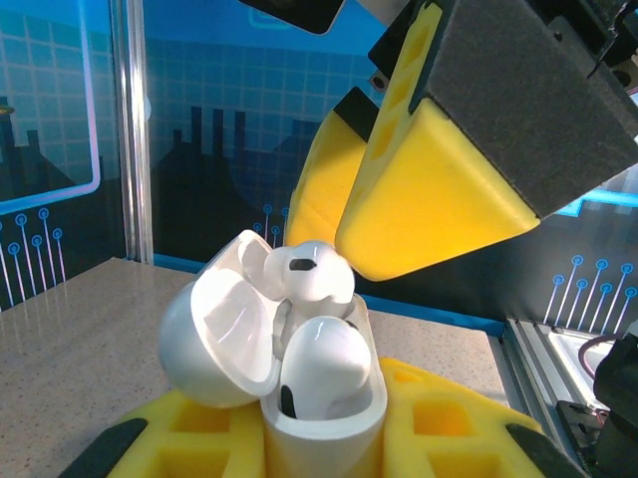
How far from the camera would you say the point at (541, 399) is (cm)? In camera coordinates, the point at (541, 399) has a depth of 49.0 cm.
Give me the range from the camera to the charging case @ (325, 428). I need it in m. The distance between the lens and the charging case @ (325, 428) is 0.067 m.
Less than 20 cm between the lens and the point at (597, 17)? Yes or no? yes
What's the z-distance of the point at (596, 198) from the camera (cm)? The point at (596, 198) is at a depth of 59.6 cm.
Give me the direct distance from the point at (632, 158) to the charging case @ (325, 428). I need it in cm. The segment joining the point at (632, 158) and the charging case @ (325, 428) has a length of 8.5 cm.
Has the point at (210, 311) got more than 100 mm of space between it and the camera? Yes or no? no
